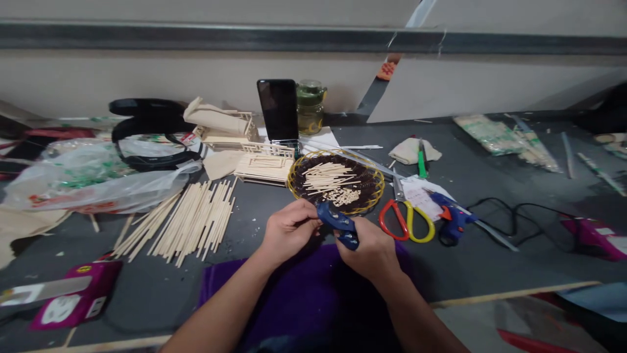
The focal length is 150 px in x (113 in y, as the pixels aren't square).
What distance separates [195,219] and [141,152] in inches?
10.96

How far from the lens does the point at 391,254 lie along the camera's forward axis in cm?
23.2

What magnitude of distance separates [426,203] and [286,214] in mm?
354

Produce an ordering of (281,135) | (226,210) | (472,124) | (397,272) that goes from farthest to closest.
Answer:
(472,124) → (281,135) → (226,210) → (397,272)

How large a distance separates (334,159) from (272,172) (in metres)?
0.17

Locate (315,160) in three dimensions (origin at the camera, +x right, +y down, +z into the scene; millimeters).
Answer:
(23, -57, 391)

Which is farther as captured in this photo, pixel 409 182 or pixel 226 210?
pixel 409 182

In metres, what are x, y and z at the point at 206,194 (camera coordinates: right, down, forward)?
(-0.233, 0.051, 0.361)

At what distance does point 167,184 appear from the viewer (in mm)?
328

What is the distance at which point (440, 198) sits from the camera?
0.36 meters

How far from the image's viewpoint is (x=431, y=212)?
1.159 feet

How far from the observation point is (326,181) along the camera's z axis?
0.37m

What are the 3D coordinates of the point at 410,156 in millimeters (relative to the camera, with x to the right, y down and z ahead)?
(291, -80, 432)

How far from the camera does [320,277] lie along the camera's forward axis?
270mm

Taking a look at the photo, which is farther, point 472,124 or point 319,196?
point 472,124

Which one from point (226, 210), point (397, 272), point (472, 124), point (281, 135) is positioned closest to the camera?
point (397, 272)

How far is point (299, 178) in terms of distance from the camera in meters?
0.37

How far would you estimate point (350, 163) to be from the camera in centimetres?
40.3

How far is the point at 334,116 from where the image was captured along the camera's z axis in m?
0.56

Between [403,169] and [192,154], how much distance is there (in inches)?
22.01

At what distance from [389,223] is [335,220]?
0.614ft

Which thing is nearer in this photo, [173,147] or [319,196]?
[319,196]

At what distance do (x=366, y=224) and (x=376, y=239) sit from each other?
0.094ft
